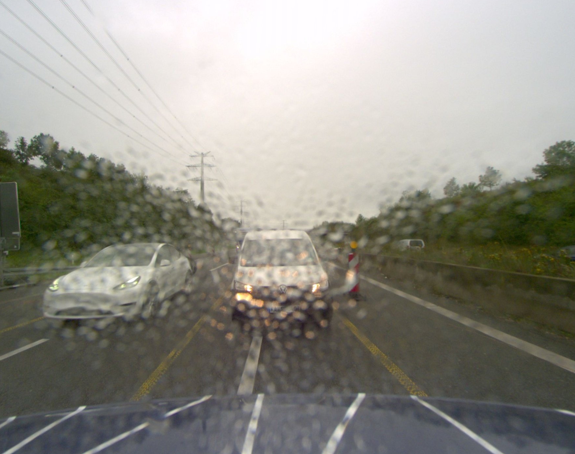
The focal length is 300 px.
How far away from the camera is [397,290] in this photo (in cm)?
948

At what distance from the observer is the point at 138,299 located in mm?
5244

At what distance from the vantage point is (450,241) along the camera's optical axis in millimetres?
58439

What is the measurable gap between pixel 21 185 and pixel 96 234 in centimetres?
806

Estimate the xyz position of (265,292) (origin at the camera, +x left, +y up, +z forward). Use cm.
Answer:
(38, -106, 469)

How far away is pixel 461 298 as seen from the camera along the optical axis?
7413 mm

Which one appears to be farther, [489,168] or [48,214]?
[489,168]

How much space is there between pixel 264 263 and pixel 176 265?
2667 mm

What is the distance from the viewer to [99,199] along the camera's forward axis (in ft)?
127

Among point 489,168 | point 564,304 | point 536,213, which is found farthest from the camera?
point 489,168

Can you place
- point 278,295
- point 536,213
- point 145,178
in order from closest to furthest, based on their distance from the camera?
1. point 278,295
2. point 536,213
3. point 145,178

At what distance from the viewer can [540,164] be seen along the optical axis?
62.2 m

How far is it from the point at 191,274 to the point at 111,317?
156 inches

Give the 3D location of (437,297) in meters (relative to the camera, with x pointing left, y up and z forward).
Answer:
(-3.89, -1.89, 8.17)

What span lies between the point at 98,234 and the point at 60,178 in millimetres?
11645

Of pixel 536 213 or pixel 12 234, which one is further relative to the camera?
pixel 536 213

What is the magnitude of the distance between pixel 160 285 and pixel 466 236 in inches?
2330

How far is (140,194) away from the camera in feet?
191

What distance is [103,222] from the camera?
3399 cm

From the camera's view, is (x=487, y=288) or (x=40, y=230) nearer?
(x=487, y=288)

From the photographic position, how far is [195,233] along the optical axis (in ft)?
197

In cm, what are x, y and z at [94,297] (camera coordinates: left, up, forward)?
(347, -126, 494)

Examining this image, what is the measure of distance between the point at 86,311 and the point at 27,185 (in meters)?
31.4
